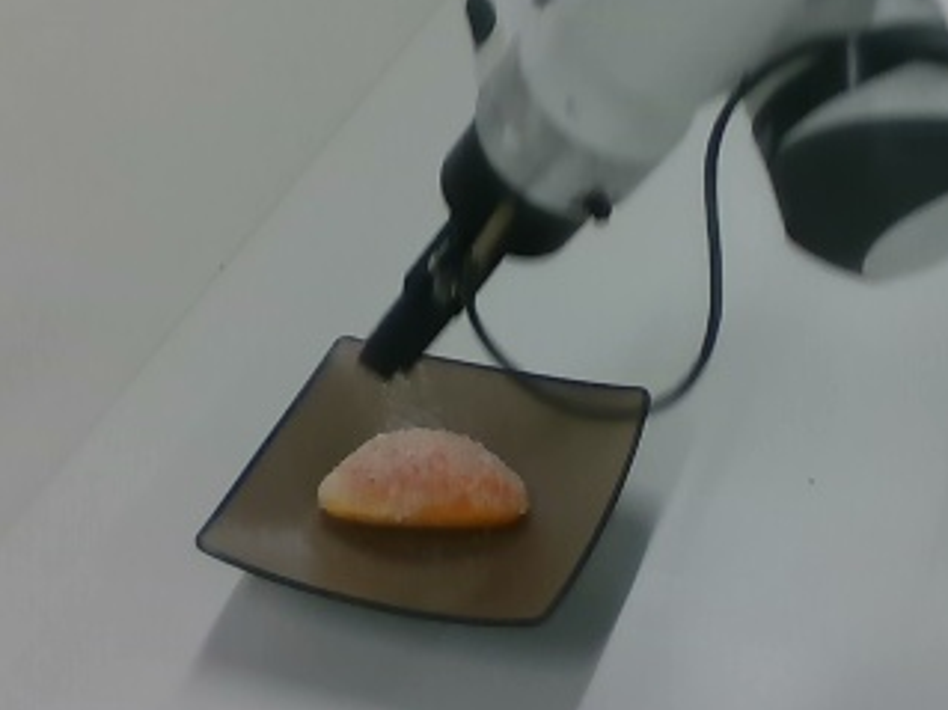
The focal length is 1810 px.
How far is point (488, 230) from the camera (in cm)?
85.4
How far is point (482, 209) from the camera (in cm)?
84.9
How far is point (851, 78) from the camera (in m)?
0.754
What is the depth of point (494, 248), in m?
0.863
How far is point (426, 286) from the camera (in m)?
0.861
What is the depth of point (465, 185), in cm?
85.2
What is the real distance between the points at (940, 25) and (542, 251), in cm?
21.1
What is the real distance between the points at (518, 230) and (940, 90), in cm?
20.5
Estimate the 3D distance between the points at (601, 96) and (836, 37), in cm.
10.1
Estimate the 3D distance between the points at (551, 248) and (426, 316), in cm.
6.8
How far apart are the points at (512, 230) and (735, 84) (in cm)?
14.2
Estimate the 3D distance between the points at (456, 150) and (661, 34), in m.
0.166
